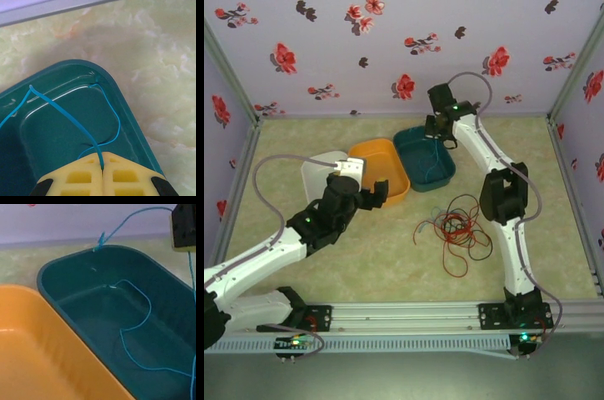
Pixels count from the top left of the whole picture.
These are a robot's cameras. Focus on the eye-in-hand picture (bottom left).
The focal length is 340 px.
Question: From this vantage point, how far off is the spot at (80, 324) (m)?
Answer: 0.434 meters.

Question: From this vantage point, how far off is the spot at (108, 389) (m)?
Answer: 0.316 meters.

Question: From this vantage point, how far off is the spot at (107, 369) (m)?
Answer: 0.315 meters.

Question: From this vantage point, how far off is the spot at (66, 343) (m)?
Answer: 0.352 meters.

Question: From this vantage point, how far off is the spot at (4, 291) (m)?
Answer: 0.373 meters.

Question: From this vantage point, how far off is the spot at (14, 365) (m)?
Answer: 0.368 meters.

